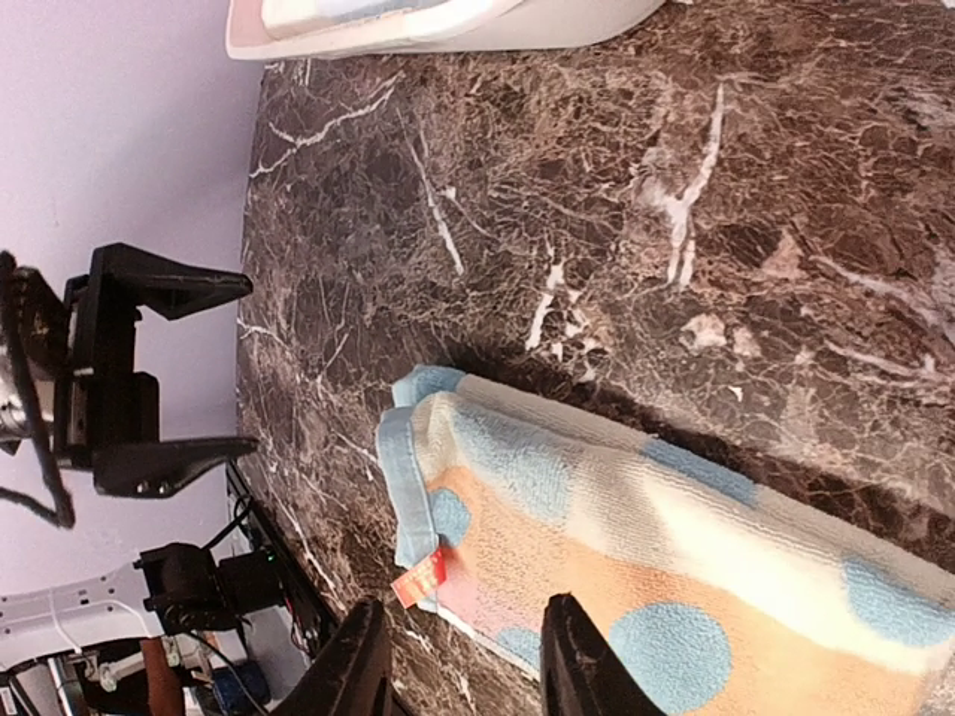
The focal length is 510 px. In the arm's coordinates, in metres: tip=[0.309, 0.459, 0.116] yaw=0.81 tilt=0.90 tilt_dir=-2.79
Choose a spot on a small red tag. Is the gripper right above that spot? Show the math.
Small red tag: pixel (426, 575)
Spot straight below the gripper: (662, 509)
Offset right in the picture ≈ -0.121 m
Offset up in the picture ≈ -0.069 m
Picture right, in the arm's axes = (cos(yaw), sin(yaw)) = (cos(0.81), sin(0.81)) = (0.689, 0.724)
Picture up, in the arm's axes = (-sin(yaw), cos(yaw)) = (-0.724, 0.689)
Move = offset right * picture right + offset up * picture up = -0.121 * (0.689, 0.724) + (-0.069) * (-0.724, 0.689) = (-0.033, -0.135) m
New position = tip + move = (0.309, 0.459) + (-0.033, -0.135) = (0.276, 0.324) m
Length of the move = sqrt((-0.033)^2 + (-0.135)^2) = 0.139 m
Lined up (within 0.02 m)? 0.139 >= 0.02, so no
